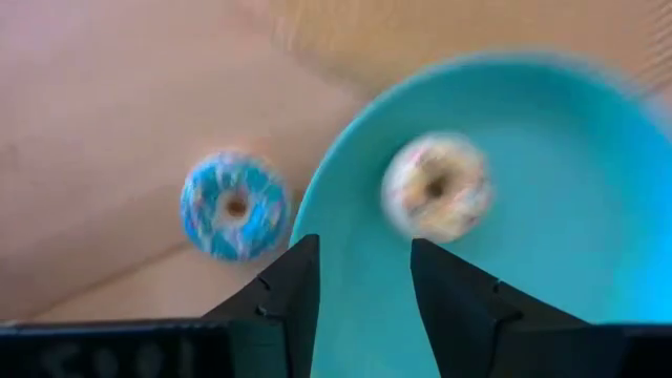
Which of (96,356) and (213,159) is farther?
(213,159)

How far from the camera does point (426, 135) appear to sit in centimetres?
15.6

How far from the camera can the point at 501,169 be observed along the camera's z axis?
0.166m

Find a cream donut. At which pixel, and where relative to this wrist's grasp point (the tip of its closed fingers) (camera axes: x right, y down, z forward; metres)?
(436,188), offset (0.032, -0.021, 0.037)

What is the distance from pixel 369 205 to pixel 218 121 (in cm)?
8.1

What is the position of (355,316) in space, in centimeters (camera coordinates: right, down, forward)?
(0.8, 5.8, 16.0)

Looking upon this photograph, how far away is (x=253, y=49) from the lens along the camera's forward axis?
0.518 ft

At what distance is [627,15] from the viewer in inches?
6.56

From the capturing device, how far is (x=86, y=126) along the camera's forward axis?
15.6 centimetres

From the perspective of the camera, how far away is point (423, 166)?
0.145 meters

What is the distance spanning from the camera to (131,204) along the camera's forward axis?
16.0 centimetres

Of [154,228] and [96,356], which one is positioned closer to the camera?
[96,356]

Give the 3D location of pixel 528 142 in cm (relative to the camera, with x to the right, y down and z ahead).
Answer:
(9.3, -2.5, 16.6)

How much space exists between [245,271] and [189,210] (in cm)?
4.1

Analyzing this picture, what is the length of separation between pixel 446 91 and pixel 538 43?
0.194 ft

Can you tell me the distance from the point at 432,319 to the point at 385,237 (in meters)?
0.074

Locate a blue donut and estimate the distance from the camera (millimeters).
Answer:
[233,205], 153 millimeters

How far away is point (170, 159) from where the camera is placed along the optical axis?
160 millimetres
